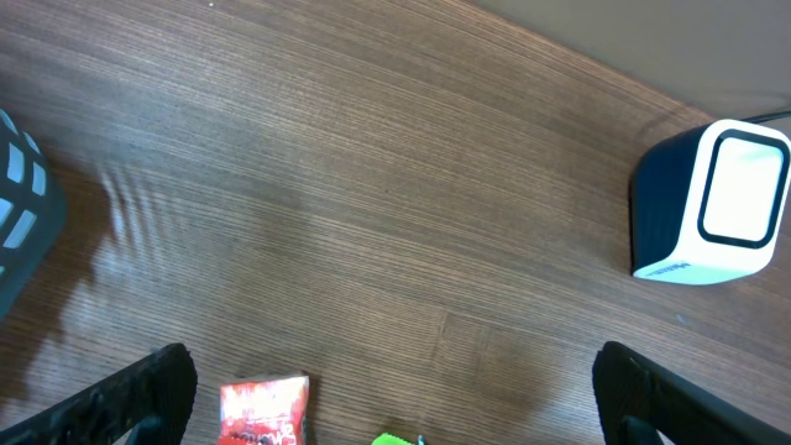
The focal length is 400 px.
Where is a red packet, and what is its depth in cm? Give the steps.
Location: (262, 403)
Edge pixels: (221, 410), (304, 410)
Apparent size = 304 − 221 = 83 px
Physical size ≈ 4.8 cm
Depth = focal length × physical size / apparent size = 400 × 4.8 / 83 = 23.1 cm
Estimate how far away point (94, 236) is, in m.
0.266
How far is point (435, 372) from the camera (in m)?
0.295
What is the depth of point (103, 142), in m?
0.281
